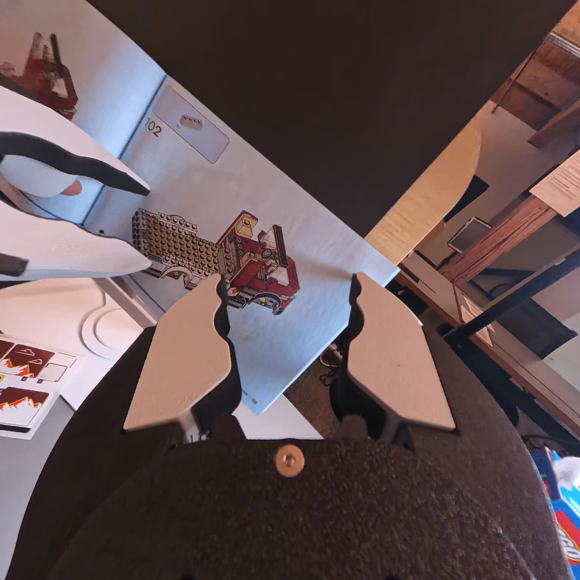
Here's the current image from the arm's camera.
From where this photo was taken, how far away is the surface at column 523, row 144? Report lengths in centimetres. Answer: About 445.0 centimetres.
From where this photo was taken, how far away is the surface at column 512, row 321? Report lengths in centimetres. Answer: About 175.0 centimetres.
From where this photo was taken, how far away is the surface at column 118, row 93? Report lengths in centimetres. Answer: About 15.0 centimetres.
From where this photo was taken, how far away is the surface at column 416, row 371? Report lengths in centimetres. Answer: About 7.3 centimetres.
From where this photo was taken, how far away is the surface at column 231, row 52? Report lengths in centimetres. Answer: About 14.5 centimetres.
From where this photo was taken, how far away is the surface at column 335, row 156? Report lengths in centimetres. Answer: About 14.8 centimetres.
